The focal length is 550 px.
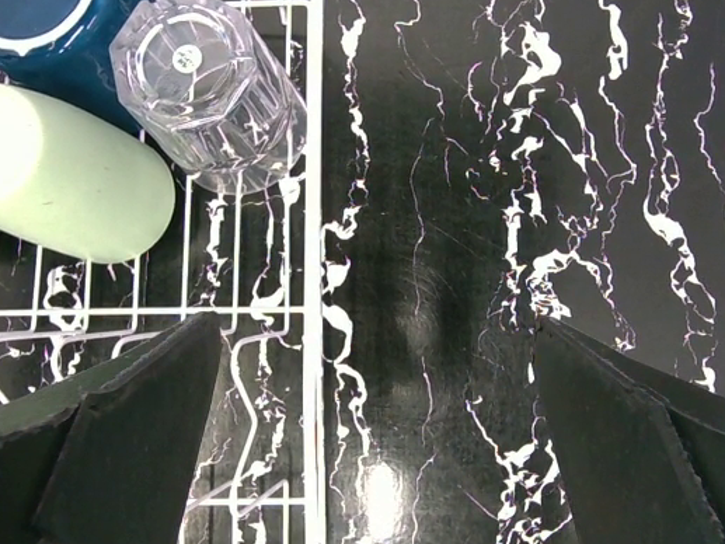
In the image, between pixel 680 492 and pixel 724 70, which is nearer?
pixel 680 492

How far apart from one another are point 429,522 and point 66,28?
0.331 m

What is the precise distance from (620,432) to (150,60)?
9.45 inches

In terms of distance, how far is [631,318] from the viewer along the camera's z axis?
346 millimetres

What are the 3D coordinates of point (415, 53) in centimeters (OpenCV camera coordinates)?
(3.5, -14.4, 35.9)

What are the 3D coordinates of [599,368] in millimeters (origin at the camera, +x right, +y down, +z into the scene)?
(45, 18, 104)

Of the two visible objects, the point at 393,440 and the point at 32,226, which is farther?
the point at 393,440

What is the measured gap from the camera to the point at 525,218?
13.82 inches

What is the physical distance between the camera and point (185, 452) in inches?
4.98

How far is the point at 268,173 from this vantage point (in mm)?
311

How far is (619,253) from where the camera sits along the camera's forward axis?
34.9 cm

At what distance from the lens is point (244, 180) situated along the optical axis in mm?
307

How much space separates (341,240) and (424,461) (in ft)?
0.484

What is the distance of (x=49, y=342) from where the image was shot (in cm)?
34.9

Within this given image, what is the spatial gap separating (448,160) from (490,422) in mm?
169

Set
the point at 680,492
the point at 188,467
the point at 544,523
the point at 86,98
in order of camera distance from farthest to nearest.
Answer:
the point at 544,523, the point at 86,98, the point at 188,467, the point at 680,492

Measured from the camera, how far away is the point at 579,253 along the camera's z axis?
1.146 ft

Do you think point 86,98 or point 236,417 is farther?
point 236,417

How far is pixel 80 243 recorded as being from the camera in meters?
0.279

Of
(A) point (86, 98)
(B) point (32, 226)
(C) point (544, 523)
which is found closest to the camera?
(B) point (32, 226)

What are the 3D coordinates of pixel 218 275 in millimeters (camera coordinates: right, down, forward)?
(-91, 2, 350)

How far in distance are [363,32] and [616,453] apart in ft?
1.077

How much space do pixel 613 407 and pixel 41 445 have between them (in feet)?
0.298
